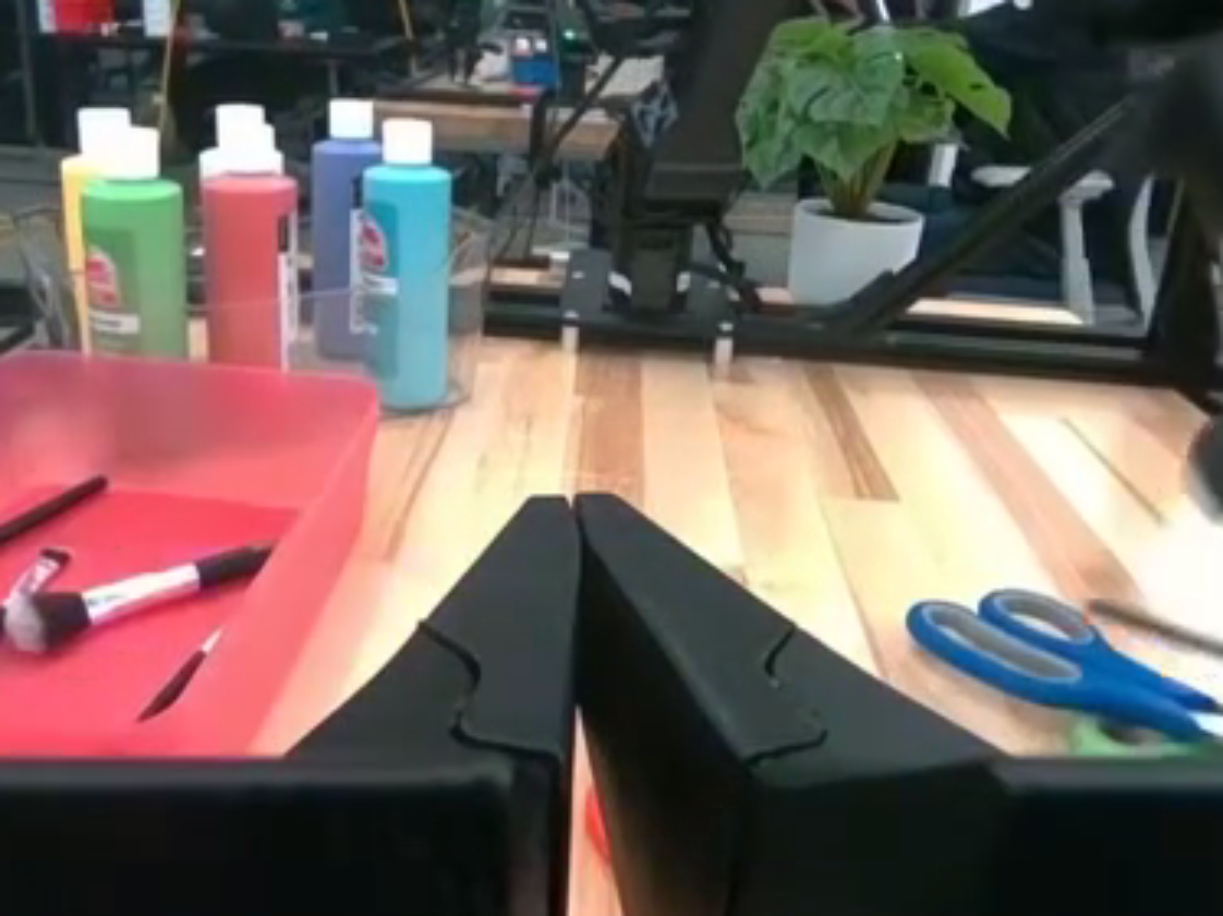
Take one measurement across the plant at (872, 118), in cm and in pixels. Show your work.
Real size ≈ 14.0 cm
Opposite edges: (864, 216), (881, 27)
Size in pixels = √((881 − 864)² + (216 − 27)²) = 190 px
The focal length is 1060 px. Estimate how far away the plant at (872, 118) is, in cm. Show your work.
Distance = focal length × real size / size in pixels = 1060 × 14.0 / 190 = 78.1 cm
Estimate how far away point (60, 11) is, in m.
4.28
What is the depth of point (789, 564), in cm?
49.0
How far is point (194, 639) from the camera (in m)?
0.41
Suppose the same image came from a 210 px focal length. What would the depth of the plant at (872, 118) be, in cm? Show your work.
Distance = focal length × real size / size in pixels = 210 × 14.0 / 190 = 15.5 cm
